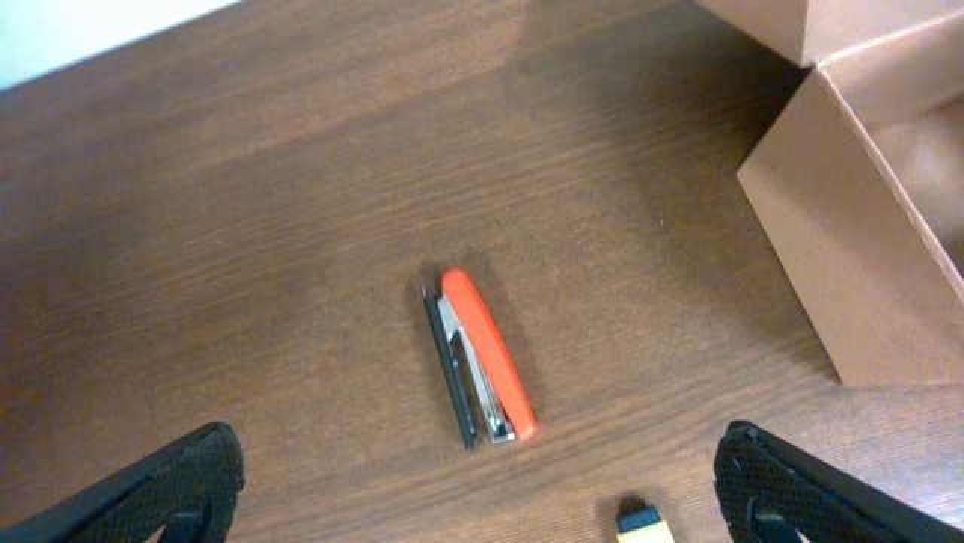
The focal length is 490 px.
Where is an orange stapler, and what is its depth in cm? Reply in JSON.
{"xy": [460, 319], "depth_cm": 28.0}
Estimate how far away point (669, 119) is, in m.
0.32
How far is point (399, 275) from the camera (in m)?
0.32
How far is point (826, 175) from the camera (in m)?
0.22
